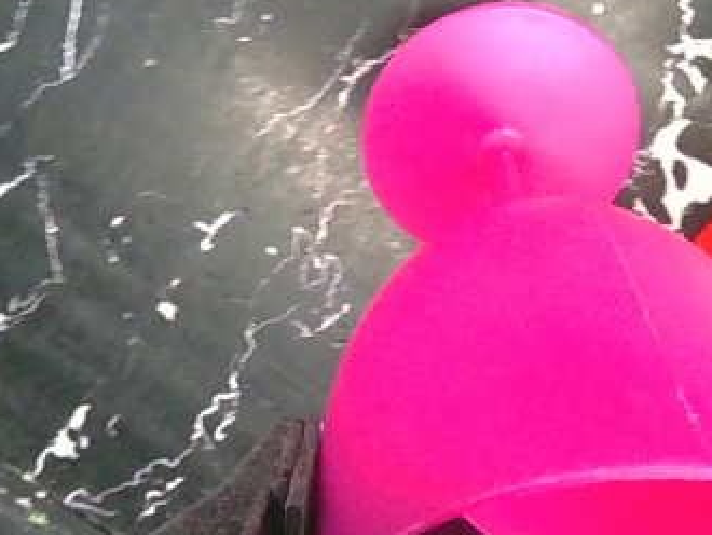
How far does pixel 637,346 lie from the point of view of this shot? I'd estimate 9.4cm.
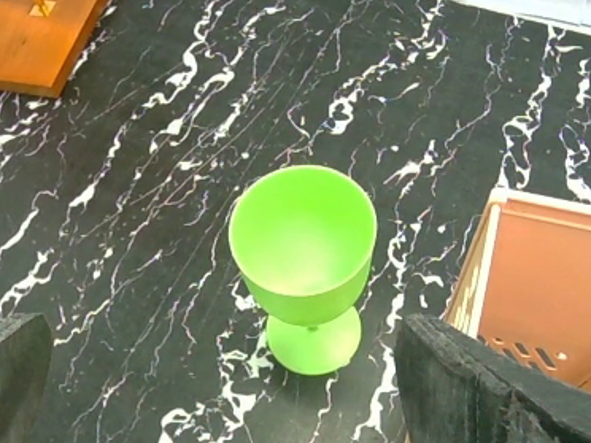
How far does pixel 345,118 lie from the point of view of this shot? I'd estimate 59.4cm.
